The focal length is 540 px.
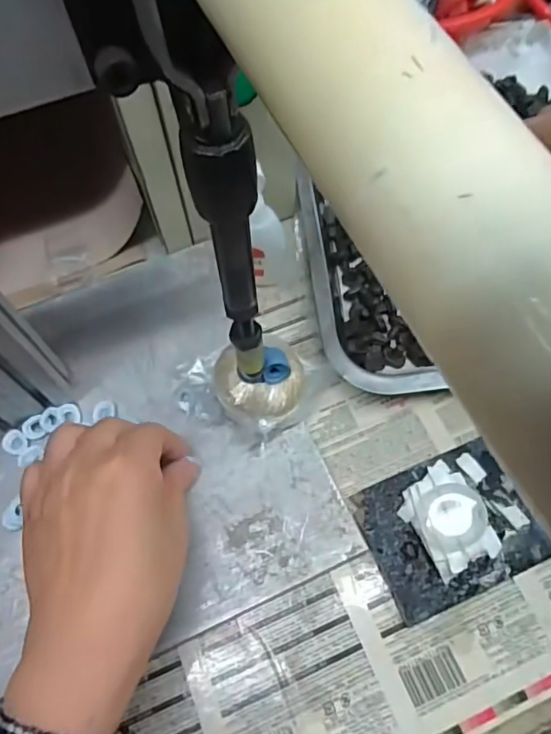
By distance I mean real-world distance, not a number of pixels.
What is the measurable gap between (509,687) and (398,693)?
59 mm

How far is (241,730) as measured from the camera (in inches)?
11.32

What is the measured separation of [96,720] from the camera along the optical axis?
217mm

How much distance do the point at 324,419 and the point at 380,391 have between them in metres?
0.042

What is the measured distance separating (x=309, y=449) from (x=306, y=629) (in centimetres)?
10.3

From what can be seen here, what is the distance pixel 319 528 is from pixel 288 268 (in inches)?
7.88

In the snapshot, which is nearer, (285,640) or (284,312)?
(285,640)

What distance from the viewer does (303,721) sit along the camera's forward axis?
0.288 metres

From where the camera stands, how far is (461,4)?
463 mm

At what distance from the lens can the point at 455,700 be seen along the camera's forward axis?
290mm

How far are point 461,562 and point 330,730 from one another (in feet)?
0.370

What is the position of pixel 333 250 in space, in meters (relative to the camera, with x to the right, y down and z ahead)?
(0.044, -0.088, 0.411)

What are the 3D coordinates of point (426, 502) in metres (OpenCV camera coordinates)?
(0.089, 0.080, 0.319)

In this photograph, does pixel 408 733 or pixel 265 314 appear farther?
pixel 265 314

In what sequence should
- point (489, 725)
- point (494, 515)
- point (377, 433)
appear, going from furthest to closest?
1. point (377, 433)
2. point (494, 515)
3. point (489, 725)

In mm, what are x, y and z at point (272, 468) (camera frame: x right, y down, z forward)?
(-2, 62, 333)

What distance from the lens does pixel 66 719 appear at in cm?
21.3

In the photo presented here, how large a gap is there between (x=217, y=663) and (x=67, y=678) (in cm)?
10.1

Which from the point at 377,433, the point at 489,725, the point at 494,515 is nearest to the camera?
the point at 489,725

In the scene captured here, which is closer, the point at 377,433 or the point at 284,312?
the point at 377,433

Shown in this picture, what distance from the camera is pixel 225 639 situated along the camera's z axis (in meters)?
0.308

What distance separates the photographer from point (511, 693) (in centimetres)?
29.0

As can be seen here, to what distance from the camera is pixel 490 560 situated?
0.311 m
